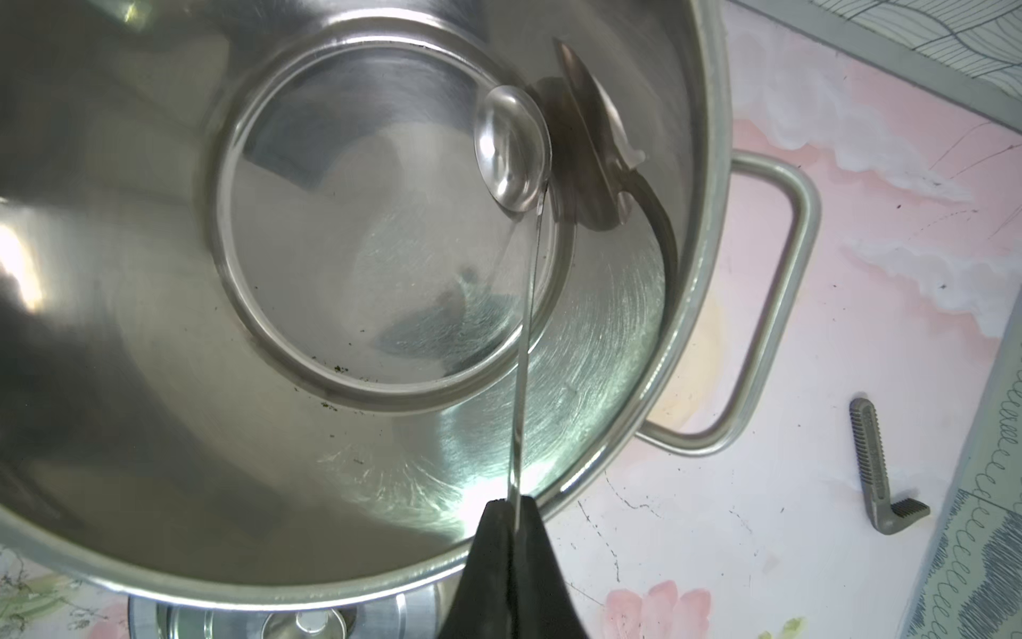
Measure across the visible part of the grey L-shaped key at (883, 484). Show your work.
Real size ≈ 10.3 cm
Opposite edges: (851, 424), (906, 527)
Apparent size = sqrt((906 - 851)^2 + (527 - 424)^2) = 117 px
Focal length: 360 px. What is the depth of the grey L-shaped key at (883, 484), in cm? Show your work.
Depth = focal length * real size / apparent size = 360 * 10.3 / 117 = 31.7 cm
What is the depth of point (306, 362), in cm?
26.3
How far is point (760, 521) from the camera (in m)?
0.323
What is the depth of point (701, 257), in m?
0.116
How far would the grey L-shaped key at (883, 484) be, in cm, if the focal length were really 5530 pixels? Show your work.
Depth = focal length * real size / apparent size = 5530 * 10.3 / 117 = 486.8 cm
